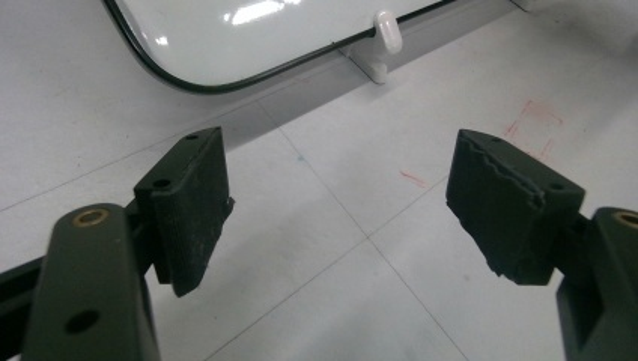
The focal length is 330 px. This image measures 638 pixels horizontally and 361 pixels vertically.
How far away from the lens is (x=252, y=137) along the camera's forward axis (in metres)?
0.16

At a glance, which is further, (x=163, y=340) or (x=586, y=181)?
(x=586, y=181)

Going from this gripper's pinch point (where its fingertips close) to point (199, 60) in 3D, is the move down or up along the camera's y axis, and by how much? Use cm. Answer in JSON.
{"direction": "up", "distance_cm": 4.3}

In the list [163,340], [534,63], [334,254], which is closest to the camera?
[163,340]

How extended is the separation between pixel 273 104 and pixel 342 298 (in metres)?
0.10

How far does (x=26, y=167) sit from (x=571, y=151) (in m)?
0.28

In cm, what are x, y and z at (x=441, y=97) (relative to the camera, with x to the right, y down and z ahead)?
(7.5, -5.2, 20.1)

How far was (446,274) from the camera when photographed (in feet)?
0.48

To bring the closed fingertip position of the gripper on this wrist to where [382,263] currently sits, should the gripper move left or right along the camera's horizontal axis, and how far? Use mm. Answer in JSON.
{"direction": "right", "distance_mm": 23}

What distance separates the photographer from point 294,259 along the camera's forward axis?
13.8 cm

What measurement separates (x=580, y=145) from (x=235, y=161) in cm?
20.8

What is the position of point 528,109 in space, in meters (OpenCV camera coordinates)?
(0.135, -0.046, 0.209)

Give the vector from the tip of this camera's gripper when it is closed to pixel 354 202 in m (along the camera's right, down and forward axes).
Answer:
(0.012, 0.015, 0.048)

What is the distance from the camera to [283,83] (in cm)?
18.5

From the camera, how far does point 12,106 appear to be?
151 mm

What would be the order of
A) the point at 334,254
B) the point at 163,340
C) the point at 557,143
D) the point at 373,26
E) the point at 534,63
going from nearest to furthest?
the point at 163,340 < the point at 334,254 < the point at 373,26 < the point at 557,143 < the point at 534,63

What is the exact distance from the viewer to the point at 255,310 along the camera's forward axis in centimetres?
12.5

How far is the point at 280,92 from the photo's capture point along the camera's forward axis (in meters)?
0.18

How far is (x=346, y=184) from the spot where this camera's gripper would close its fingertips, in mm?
53

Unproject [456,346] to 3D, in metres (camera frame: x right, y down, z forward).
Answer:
(0.055, 0.067, 0.131)

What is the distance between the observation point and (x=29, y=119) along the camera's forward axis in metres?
0.15

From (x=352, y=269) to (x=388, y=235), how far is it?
0.080ft

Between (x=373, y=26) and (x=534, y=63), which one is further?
(x=534, y=63)

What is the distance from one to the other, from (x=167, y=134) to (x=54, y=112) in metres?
0.05

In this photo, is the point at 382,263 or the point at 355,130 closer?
the point at 382,263

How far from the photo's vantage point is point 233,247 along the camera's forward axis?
0.14 m

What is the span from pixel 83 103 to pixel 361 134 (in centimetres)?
14.0
